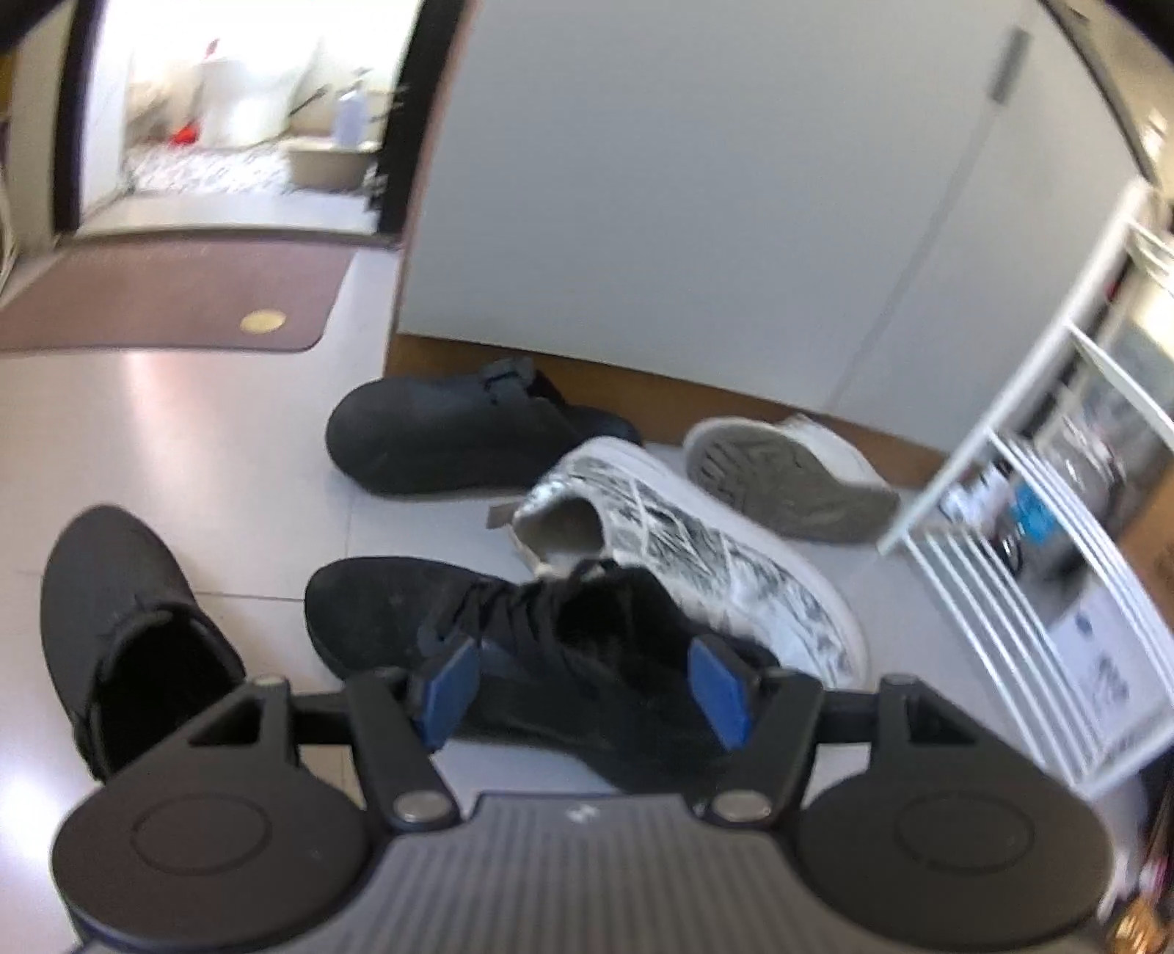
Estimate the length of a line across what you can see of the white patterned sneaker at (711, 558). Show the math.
Physical size ≈ 24.3 cm
Endpoints: (533, 488), (853, 614)
Size in pixels = √((853 - 533)² + (614 - 488)²) = 344 px
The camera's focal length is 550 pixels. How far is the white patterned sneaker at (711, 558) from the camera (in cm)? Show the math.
Distance = focal length × physical size / size in pixels = 550 × 24.3 / 344 = 38.9 cm
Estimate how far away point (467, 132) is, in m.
0.330
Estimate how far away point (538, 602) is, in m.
0.279
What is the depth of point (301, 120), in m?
1.781
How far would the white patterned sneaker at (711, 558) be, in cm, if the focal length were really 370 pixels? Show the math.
Distance = focal length × physical size / size in pixels = 370 × 24.3 / 344 = 26.1 cm
